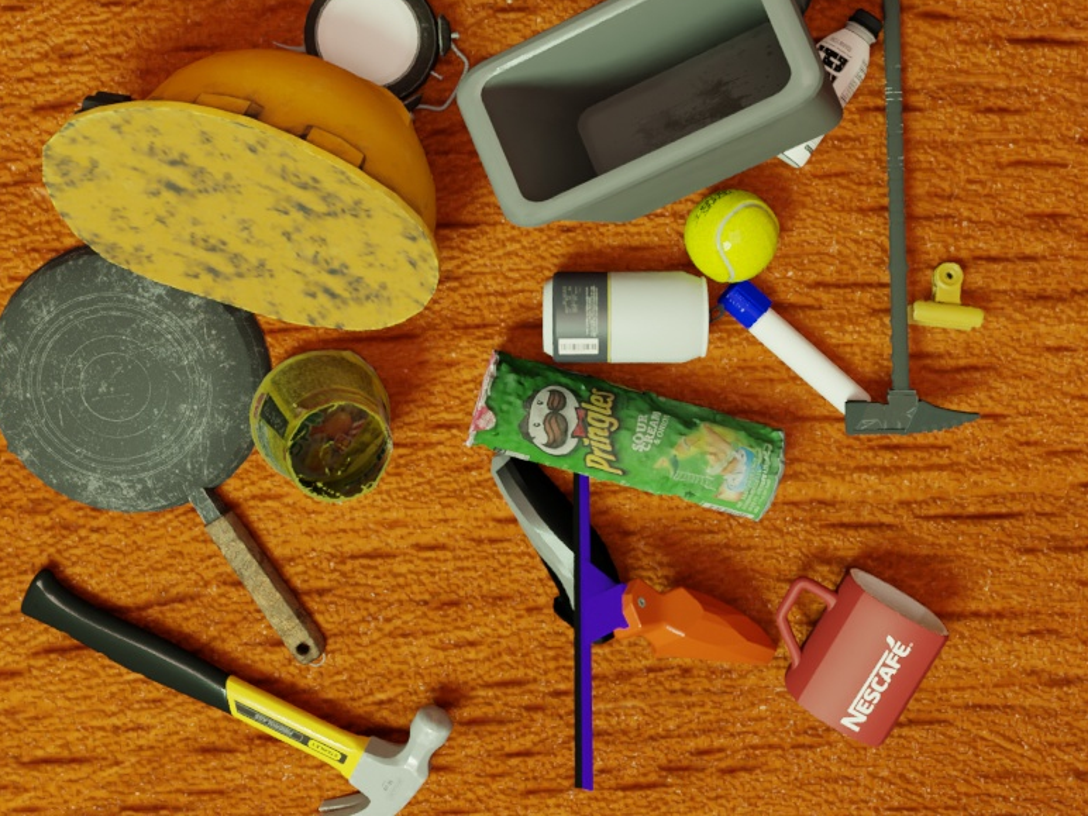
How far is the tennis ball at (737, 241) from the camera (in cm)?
91.1
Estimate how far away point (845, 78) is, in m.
0.890
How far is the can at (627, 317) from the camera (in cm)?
91.8
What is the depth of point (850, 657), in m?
0.916
